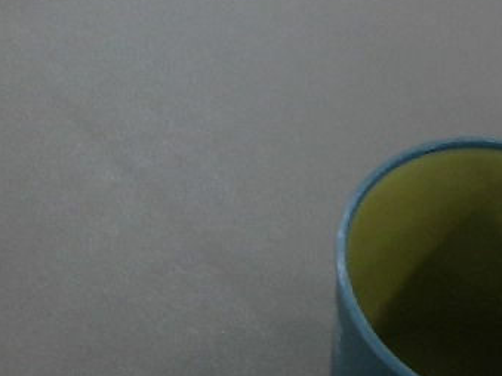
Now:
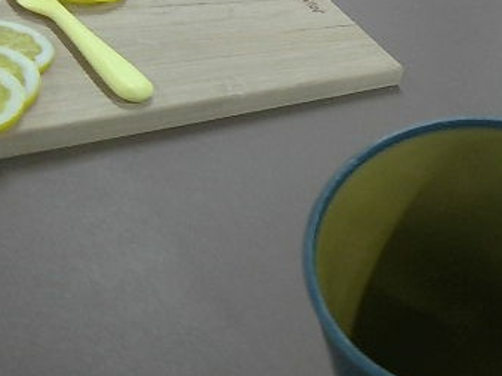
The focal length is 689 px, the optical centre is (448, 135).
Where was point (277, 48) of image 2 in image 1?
out of view
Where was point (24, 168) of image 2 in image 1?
out of view
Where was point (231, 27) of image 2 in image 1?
out of view
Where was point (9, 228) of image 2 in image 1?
out of view
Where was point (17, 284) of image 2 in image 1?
out of view
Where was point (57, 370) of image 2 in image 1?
out of view
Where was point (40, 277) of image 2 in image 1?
out of view
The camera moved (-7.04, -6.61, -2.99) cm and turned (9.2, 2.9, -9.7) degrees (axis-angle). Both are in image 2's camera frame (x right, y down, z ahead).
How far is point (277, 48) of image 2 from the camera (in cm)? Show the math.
Match in image 1: out of view, so can't triangulate
Depth ≈ 49.2 cm
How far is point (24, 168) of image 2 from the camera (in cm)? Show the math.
Match in image 1: out of view, so can't triangulate
Depth ≈ 35.1 cm
